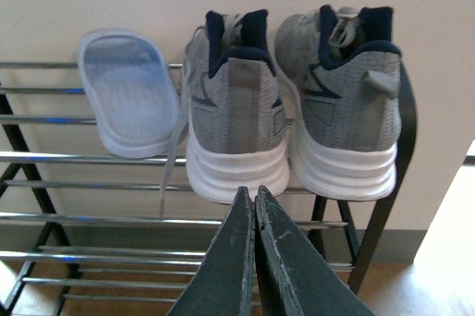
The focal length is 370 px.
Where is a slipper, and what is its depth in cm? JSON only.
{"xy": [129, 91], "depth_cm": 38.4}
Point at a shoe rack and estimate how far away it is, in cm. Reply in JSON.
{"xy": [79, 285], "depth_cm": 68.1}
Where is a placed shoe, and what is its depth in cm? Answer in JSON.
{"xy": [354, 131], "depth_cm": 23.5}
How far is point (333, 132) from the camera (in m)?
0.243
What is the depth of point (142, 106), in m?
0.363
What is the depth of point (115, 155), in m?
0.328
